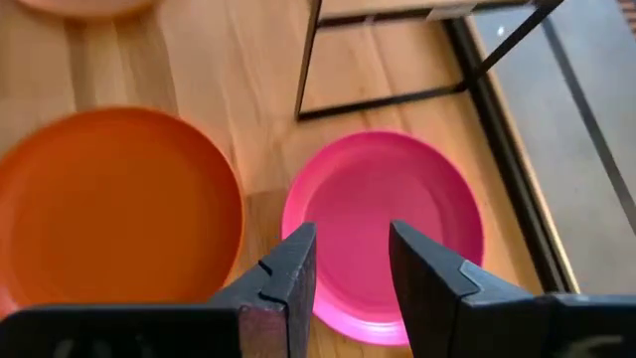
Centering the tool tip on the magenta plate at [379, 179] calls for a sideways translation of 1.7 inches to the right.
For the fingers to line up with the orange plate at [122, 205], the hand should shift 7.4 inches to the left.
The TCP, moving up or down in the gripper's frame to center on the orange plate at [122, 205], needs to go 2.5 inches down.
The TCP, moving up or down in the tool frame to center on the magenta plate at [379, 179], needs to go 2.3 inches down.
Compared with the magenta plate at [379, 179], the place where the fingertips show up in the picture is lower.
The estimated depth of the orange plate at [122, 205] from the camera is 11.0 inches.
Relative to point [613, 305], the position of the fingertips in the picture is higher.
